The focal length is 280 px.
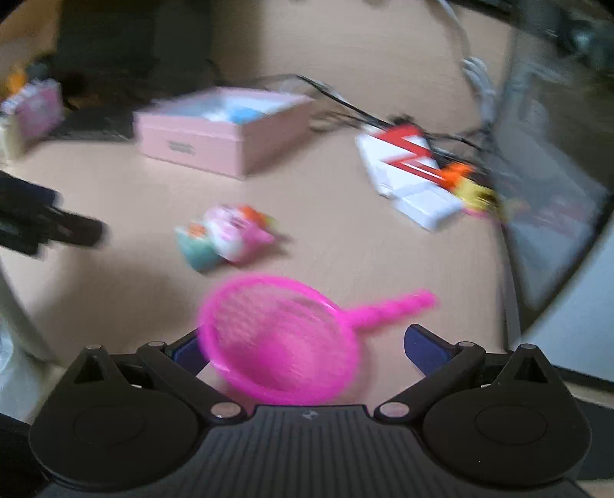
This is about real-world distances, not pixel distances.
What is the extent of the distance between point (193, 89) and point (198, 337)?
668mm

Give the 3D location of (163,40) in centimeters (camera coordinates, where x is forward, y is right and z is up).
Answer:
(40.3, -29.1, 44.9)

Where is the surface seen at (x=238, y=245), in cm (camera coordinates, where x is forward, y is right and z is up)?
(20.1, -4.8, 1.1)

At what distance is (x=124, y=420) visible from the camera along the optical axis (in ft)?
0.15

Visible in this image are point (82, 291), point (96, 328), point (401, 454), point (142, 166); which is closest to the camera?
point (401, 454)

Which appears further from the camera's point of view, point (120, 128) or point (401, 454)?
point (120, 128)

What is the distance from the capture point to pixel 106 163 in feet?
1.18

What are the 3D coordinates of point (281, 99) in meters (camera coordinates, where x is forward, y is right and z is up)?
(0.427, -0.043, 0.268)

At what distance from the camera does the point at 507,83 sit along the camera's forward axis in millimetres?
285

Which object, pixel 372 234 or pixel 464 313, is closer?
pixel 464 313

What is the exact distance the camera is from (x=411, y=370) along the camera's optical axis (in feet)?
0.55

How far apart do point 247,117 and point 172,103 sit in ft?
0.43

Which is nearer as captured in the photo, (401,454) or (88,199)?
(401,454)

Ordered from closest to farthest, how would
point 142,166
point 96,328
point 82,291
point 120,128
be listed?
point 96,328, point 82,291, point 142,166, point 120,128

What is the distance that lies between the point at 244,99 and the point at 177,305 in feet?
1.37

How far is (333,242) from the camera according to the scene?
254 millimetres

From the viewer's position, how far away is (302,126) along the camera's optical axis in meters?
0.41

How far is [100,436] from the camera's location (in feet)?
0.13

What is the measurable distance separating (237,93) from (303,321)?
459 millimetres

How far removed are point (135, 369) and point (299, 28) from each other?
1.970 feet

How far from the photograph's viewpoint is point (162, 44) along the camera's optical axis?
0.41m

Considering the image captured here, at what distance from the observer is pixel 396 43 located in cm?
38.4

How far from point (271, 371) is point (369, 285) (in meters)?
0.10
